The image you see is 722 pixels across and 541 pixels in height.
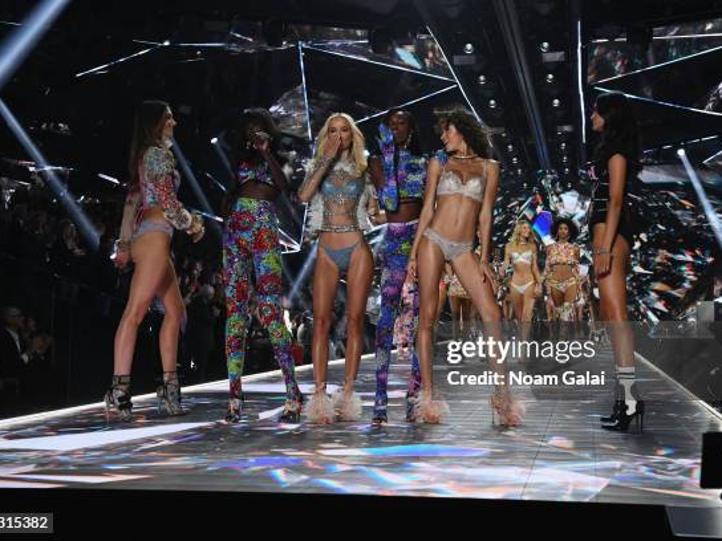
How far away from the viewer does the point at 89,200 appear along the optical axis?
21.2 m

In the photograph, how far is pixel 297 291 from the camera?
30.2 metres

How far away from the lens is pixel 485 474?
5.52m

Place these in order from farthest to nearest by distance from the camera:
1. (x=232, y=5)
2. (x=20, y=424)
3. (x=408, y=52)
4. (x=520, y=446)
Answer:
(x=408, y=52) > (x=232, y=5) > (x=20, y=424) > (x=520, y=446)

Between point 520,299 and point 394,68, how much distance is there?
5.54 metres

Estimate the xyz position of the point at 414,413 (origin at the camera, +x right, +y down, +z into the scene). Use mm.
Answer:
(246, 652, 8875)

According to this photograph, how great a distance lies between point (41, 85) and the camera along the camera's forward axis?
19.9 m

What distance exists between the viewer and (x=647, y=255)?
34444 millimetres

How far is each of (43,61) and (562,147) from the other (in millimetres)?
13550

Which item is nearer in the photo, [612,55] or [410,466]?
[410,466]

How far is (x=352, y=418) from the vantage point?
921 cm

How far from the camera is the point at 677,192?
3344cm

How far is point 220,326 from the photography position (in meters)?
17.1

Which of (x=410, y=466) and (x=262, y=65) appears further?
(x=262, y=65)

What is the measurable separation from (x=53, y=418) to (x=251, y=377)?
6.86 m

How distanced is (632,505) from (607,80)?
22237mm

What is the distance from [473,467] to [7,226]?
23.4ft

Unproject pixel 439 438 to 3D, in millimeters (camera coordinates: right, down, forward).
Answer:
(306, 650, 7516)

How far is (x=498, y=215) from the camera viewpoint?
3294 cm

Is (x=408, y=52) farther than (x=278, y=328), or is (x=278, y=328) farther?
(x=408, y=52)

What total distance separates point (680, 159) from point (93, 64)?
14.8 meters

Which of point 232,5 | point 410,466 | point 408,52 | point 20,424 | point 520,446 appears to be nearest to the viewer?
point 410,466

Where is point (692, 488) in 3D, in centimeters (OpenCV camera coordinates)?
(87, 57, 509)
